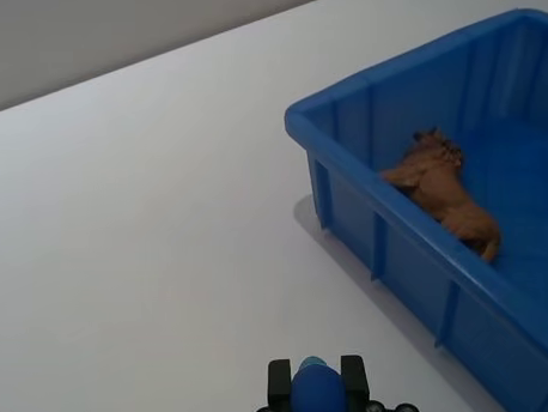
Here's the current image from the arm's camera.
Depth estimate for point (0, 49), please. 397 millimeters
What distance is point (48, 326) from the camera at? 244 millimeters
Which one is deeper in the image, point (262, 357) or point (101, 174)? point (101, 174)
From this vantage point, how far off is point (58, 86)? 435 millimeters
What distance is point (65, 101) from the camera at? 406 millimeters
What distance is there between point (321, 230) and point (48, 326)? 152 millimeters
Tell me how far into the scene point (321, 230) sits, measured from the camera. 268 millimeters
